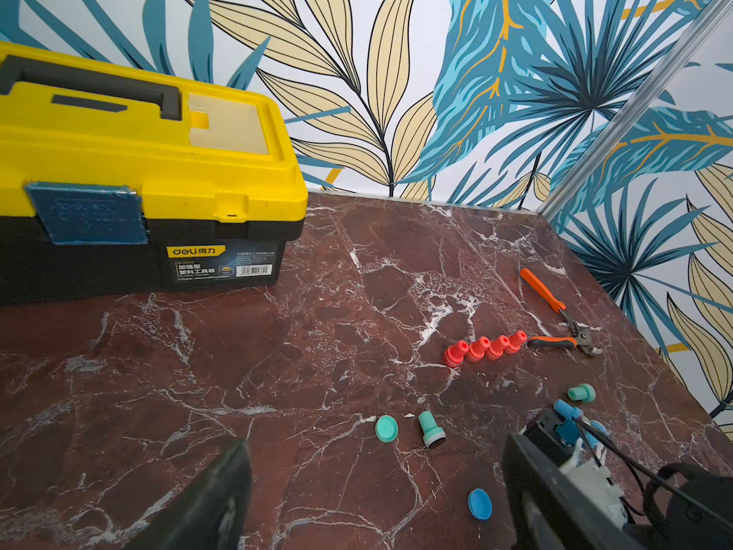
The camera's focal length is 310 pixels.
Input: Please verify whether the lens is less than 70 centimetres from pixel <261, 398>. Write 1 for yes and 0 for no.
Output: 1
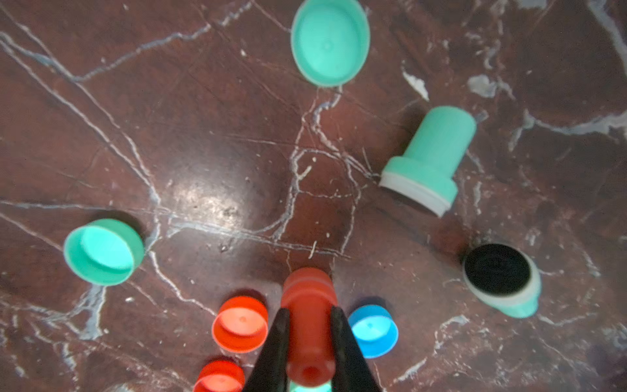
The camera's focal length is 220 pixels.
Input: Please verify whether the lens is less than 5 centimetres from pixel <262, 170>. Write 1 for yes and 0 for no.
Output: 0
